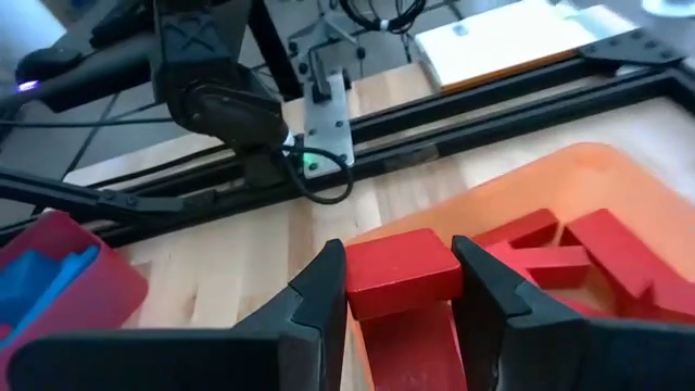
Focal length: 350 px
[request] Depth of the red block at x=402, y=270 from the viewer? Roughly is fine.
[reply] Approximately 9 centimetres
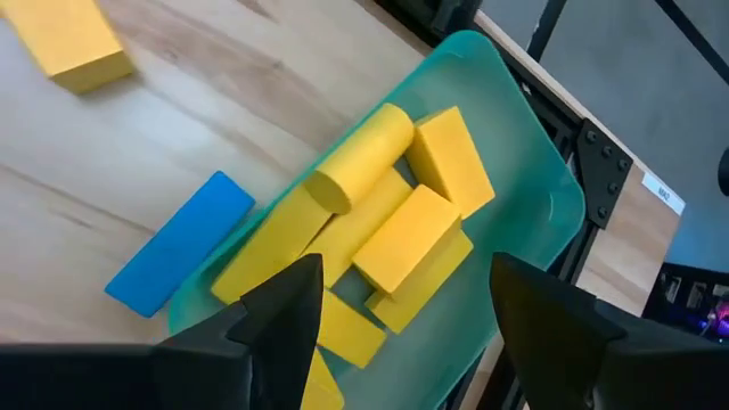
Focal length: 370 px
[request] Depth of the green tray at x=535, y=171 from the viewer? Roughly is fine.
[reply] Approximately 22 centimetres
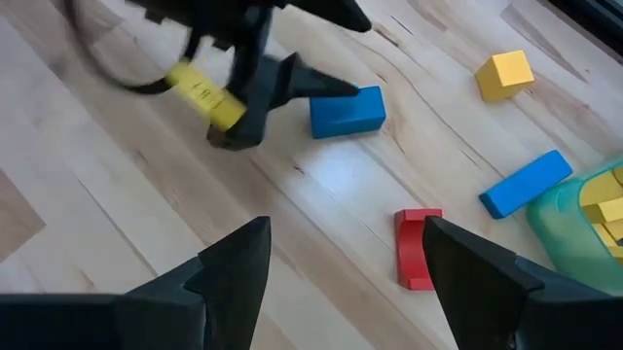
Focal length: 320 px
[request] Depth of the yellow tag at x=206, y=97 from the viewer? Roughly is fine.
[reply] Approximately 17 centimetres
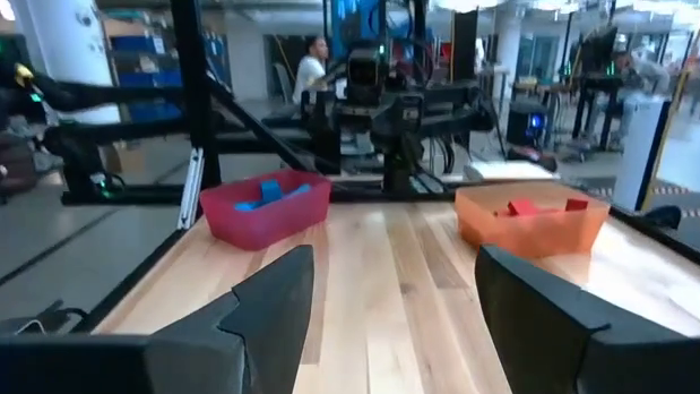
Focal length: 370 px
[request] Depth of the orange tray at x=534, y=221 from the viewer? Roughly is fine.
[reply] Approximately 48 centimetres
